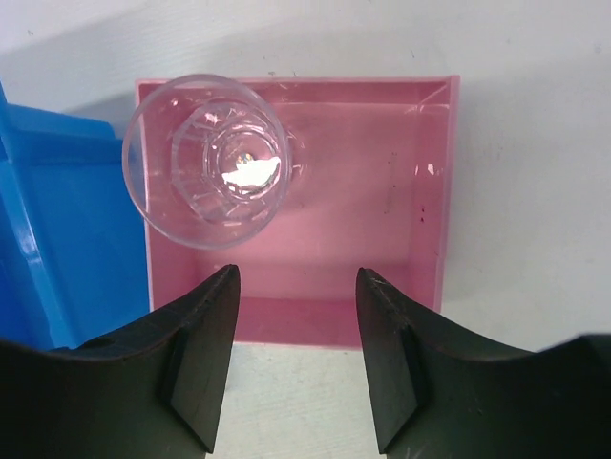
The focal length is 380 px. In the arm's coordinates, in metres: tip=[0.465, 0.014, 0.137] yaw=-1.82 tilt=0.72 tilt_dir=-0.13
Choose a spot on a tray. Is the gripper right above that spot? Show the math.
Tray: at (368, 201)
Spot straight below the gripper: (315, 227)
Gap right in the image ≈ 0.037 m
Gap up in the image ≈ 0.020 m
Image right, in the arm's axes = (cos(yaw), sin(yaw)) = (cos(-1.82), sin(-1.82)) = (-0.247, -0.969)
Image up, in the arm's axes = (-sin(yaw), cos(yaw)) = (0.969, -0.247)
Move = gap right × image right + gap up × image up = 0.037 × (-0.247, -0.969) + 0.020 × (0.969, -0.247) = (0.010, -0.041) m
New position = tip + move = (0.465, 0.014) + (0.010, -0.041) = (0.475, -0.027) m
Length of the move = √(0.010² + (-0.041)²) = 0.042 m
Lined up (within 0.02 m)? 0.042 ≥ 0.02, so no
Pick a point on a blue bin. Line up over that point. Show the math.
Blue bin: at (73, 255)
Spot straight below the gripper: (315, 227)
Gap right in the image ≈ -0.127 m
Gap up in the image ≈ -0.005 m
Image right, in the arm's axes = (cos(yaw), sin(yaw)) = (cos(-1.82), sin(-1.82)) = (-0.247, -0.969)
Image up, in the arm's axes = (-sin(yaw), cos(yaw)) = (0.969, -0.247)
Move = gap right × image right + gap up × image up = -0.127 × (-0.247, -0.969) + (-0.005) × (0.969, -0.247) = (0.027, 0.124) m
New position = tip + move = (0.465, 0.014) + (0.027, 0.124) = (0.492, 0.138) m
Length of the move = √(0.027² + 0.124²) = 0.127 m
Lined up before the move (within 0.02 m)? 0.127 ≥ 0.02, so no
